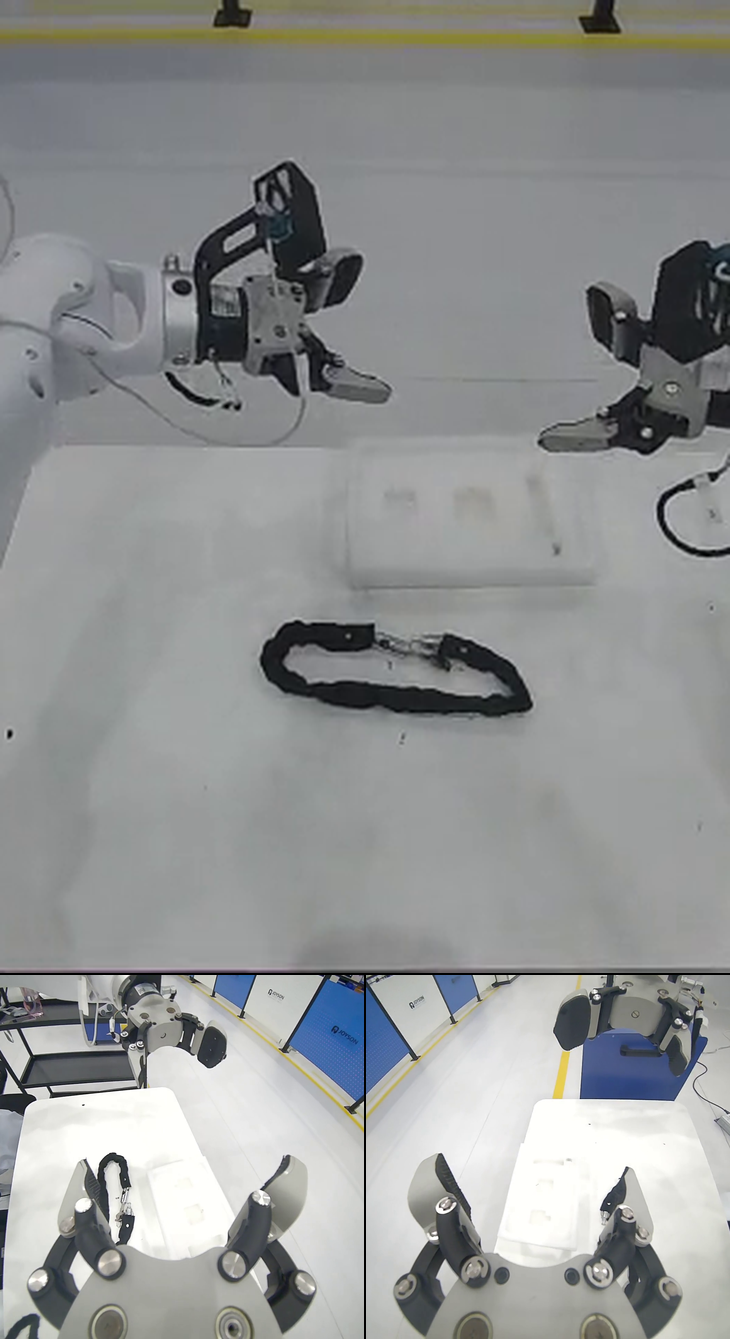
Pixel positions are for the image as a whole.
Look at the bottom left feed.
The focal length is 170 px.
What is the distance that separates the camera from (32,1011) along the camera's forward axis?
0.746 metres

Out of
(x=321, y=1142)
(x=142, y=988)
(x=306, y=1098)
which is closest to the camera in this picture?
(x=142, y=988)

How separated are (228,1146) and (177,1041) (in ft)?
3.960

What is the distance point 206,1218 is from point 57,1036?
262.6 centimetres

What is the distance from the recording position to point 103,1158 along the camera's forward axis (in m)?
0.513

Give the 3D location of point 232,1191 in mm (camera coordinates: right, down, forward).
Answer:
(355, 244, 1190)

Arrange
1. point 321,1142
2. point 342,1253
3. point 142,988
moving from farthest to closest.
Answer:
point 321,1142 → point 342,1253 → point 142,988

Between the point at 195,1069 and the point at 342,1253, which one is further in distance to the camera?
the point at 195,1069

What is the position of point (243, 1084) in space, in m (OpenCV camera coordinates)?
(0.703, -0.833, 1.845)

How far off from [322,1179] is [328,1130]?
2.252 ft

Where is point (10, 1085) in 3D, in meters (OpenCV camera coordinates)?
(-1.556, -0.641, 1.330)

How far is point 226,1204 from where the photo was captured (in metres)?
0.484

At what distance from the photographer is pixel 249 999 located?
2574mm

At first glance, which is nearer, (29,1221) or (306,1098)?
(29,1221)

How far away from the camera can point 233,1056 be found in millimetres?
2117

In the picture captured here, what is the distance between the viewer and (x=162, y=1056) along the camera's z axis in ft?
6.032

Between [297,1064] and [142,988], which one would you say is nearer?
[142,988]

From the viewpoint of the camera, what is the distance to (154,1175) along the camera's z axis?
49.4 cm

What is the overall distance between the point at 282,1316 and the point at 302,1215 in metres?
1.462

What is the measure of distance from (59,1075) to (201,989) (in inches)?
165.68

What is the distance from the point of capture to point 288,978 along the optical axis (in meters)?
1.969

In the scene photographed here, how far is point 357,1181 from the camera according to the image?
4.706 ft

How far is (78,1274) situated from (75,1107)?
54.7cm
